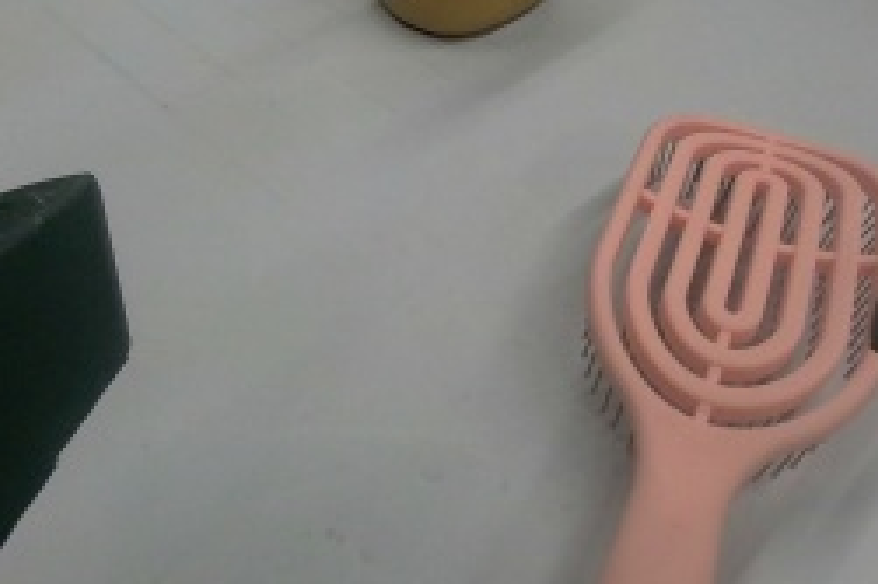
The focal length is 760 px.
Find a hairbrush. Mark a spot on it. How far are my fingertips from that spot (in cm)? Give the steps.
Where the fingertips would meet: pixel (496, 216), depth: about 10.8 cm
Hairbrush: pixel (736, 267), depth: about 19.8 cm
Ahead = object depth - fingertip depth = 19.8 - 10.8 = 9.0 cm
Right of the fingertips: about 6.6 cm
Down from the fingertips: about 0.9 cm
Total distance = sqrt(ahead^2 + right^2 + down^2) = sqrt(9.0^2 + 6.6^2 + 0.9^2) = 11.2 cm
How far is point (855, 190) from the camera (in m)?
0.213
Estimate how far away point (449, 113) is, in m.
0.287
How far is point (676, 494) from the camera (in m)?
0.161
